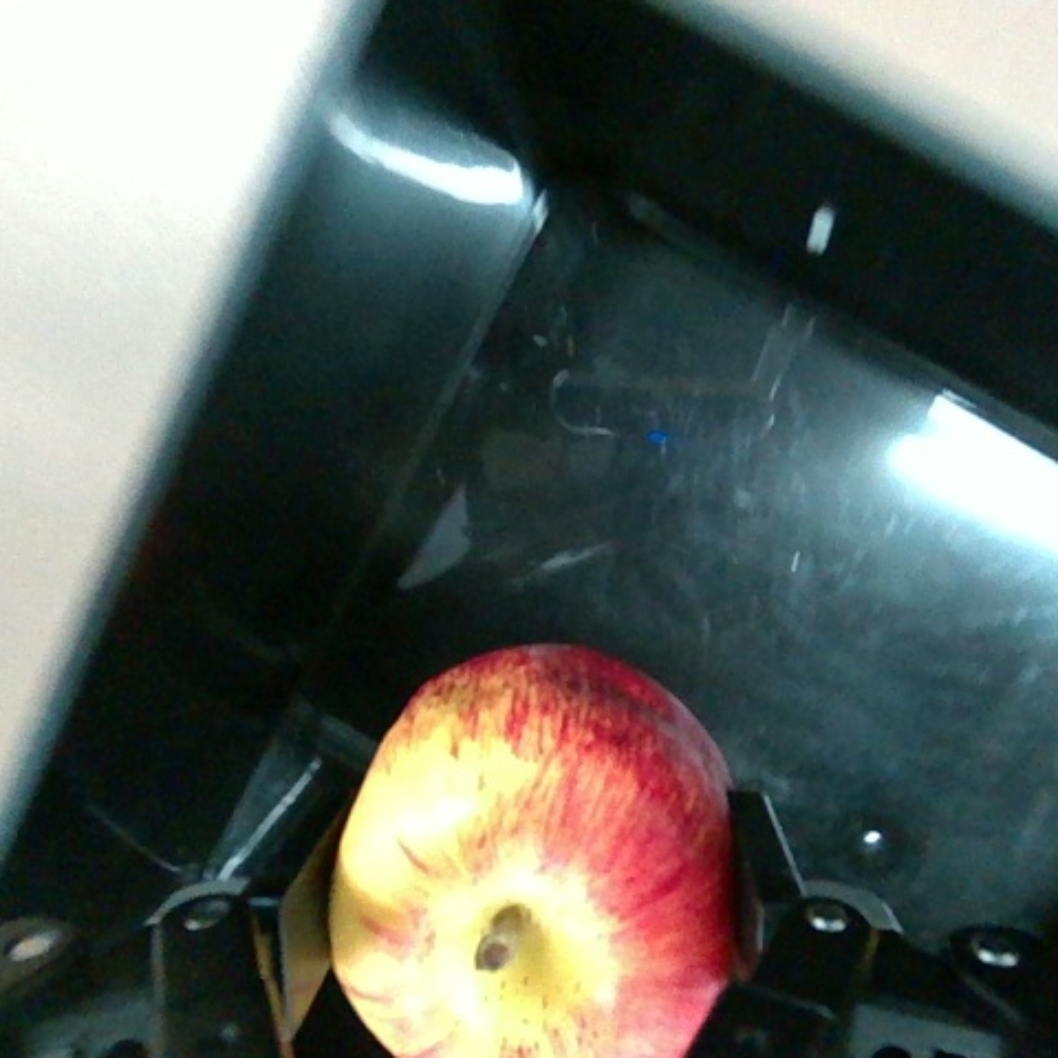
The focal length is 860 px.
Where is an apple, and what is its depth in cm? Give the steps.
Position in the image: (534, 871)
Edges: (338, 851), (730, 851)
Apparent size = 730 − 338 = 392 px
True size ≈ 6.1 cm
Distance from the camera = focal length × true size / apparent size = 860 × 6.1 / 392 = 13.4 cm
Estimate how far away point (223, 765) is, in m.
0.207
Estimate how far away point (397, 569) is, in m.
0.221
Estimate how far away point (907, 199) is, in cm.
12.3
